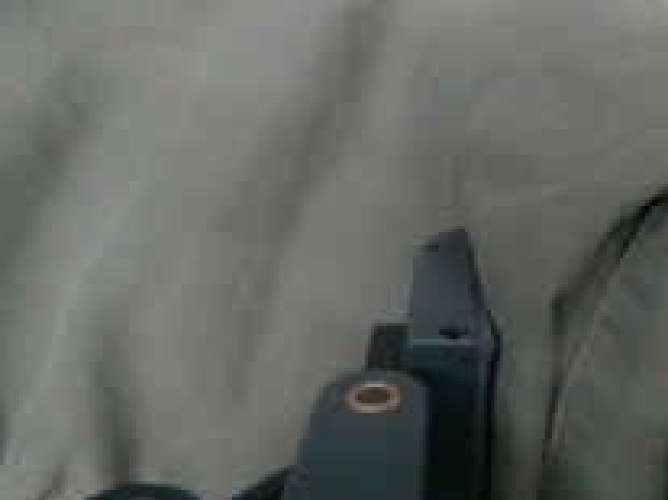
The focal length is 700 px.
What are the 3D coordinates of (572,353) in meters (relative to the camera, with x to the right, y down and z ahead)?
(0.025, 0.011, 0.071)

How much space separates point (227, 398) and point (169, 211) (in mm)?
35

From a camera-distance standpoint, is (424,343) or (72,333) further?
(72,333)

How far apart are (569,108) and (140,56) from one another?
9.3 cm

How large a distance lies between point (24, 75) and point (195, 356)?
0.069 meters

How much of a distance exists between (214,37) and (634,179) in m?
0.096

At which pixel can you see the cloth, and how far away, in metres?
(608, 211), 0.073 metres

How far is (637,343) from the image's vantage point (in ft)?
0.227

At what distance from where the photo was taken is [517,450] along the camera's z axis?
7.0 centimetres

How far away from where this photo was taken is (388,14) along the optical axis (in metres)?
0.133

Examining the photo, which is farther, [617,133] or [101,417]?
[101,417]

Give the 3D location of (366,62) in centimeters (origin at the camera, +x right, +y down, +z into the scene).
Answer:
(0.6, -3.5, 13.2)

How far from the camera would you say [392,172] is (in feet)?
0.405

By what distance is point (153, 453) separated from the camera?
113 millimetres

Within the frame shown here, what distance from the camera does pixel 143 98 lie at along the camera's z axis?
14.2cm

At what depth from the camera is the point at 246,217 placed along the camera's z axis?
0.126 meters

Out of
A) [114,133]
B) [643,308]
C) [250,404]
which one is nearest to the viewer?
[643,308]

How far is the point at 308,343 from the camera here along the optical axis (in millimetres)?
116
